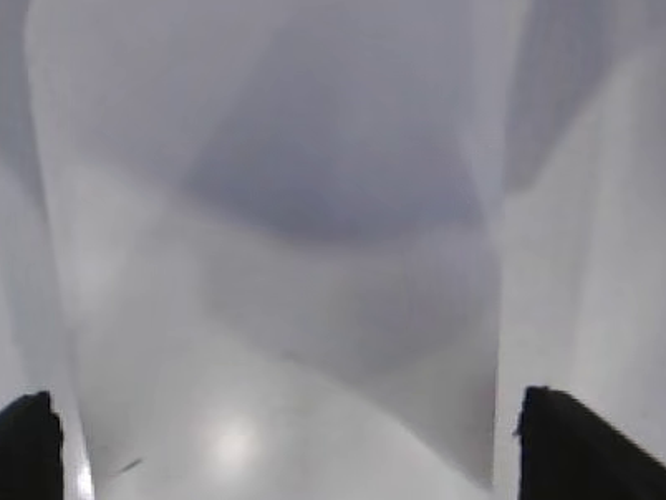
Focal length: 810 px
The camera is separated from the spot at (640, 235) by 0.17 m.
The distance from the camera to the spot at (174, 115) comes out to 0.11 m.
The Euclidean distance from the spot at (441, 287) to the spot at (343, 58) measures 0.04 m.
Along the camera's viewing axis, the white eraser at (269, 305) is 0.12 m out.
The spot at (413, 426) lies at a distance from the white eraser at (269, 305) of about 0.03 m.
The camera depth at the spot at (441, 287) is 0.12 m.
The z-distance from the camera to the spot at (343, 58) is 0.12 m.
